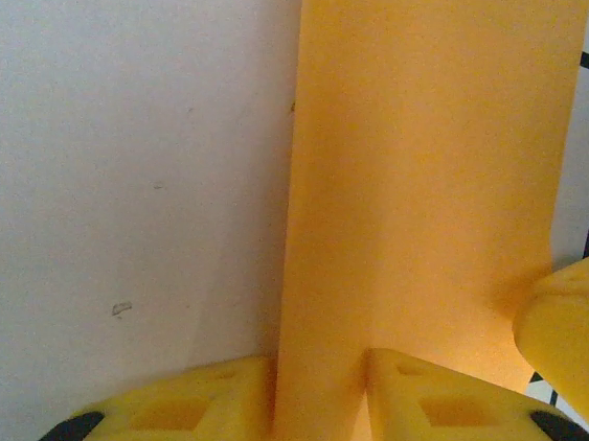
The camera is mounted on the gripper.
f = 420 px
Please tell me whether point [446, 96] or point [580, 90] is farther from the camera.

Point [580, 90], I'd say.

what depth is the paper at pixel [424, 151] at
(Unit: m) No need to be exact.

Around 0.09 meters.

Checking: how far is the paper at pixel [424, 151] from point [580, 90] in m? No need to be exact.

It comes to 0.06 meters.

How far apart are point [446, 96] and point [437, 230] in real space, point to point in m? No need to be exact.

I get 0.03 meters.

